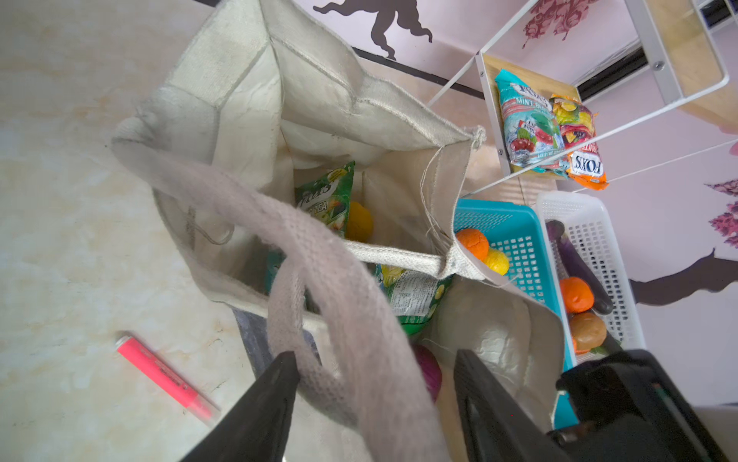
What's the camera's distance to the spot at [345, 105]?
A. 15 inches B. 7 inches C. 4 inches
B
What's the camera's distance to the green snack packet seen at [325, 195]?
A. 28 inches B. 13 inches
B
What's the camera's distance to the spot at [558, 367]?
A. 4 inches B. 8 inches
B
